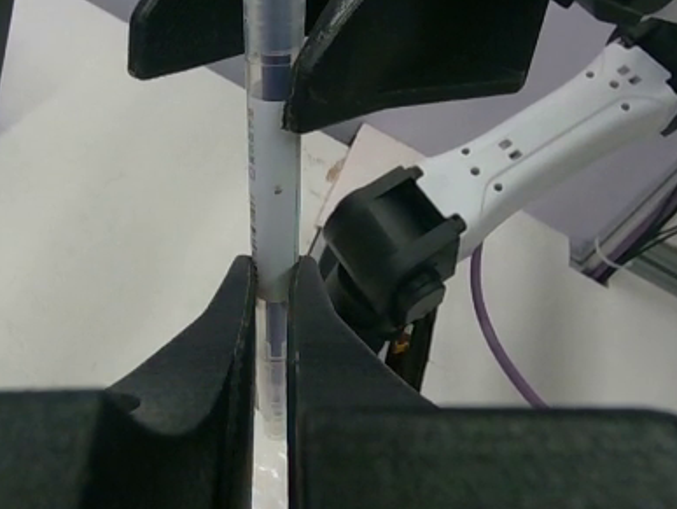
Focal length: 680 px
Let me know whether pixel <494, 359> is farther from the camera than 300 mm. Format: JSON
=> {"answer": true}
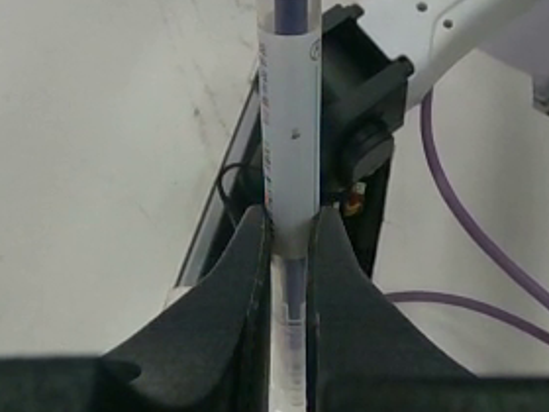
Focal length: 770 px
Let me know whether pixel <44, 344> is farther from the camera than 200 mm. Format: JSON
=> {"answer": true}
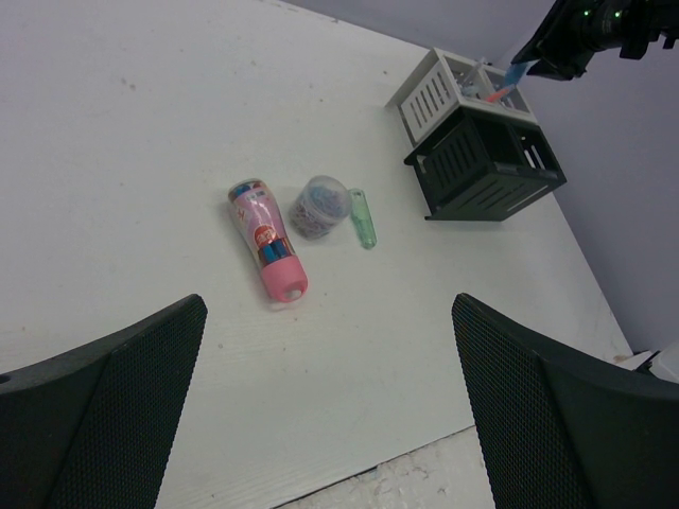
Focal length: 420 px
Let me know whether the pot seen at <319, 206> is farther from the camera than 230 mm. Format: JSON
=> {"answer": true}
